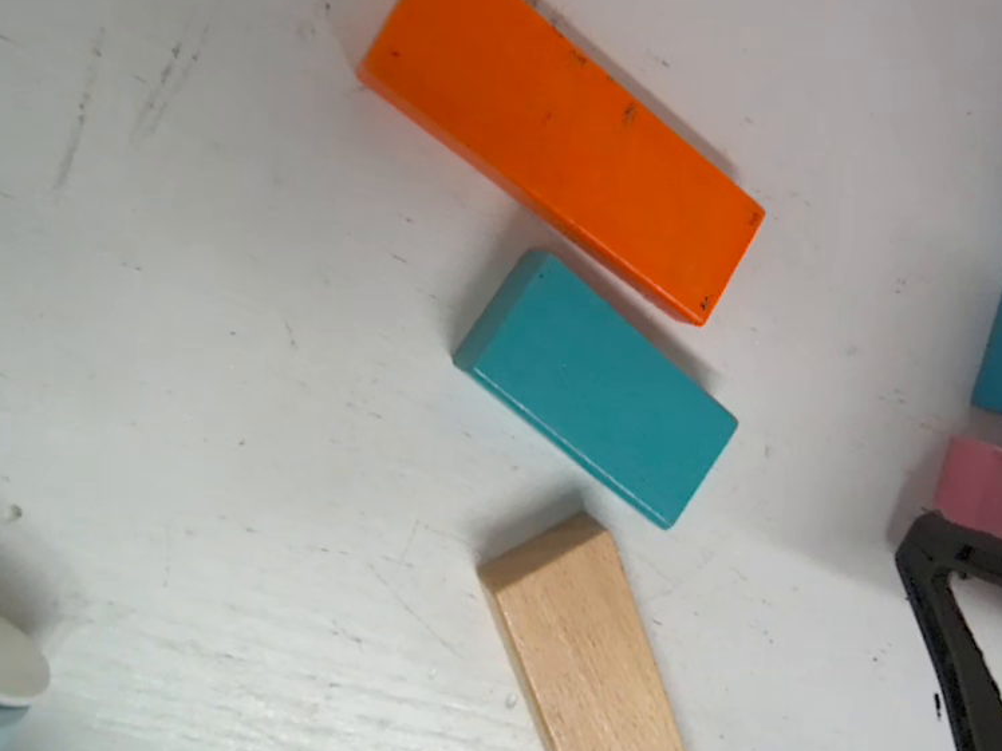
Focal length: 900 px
Operator: Ignore everything else; how wide is the orange block seen at (474, 66)? I need it in cm. Reply in plain English.
Robot: Approximately 3.0 cm.
Operator: Along whichever side is longest, how long is the orange block seen at (474, 66)? I need it in cm. Reply in plain English.
Robot: Roughly 8.8 cm.
Operator: How far into the scene is the orange block seen at (474, 66), counting from the camera? I need it in cm. Reply in plain English.
Robot: About 17.6 cm from the camera.
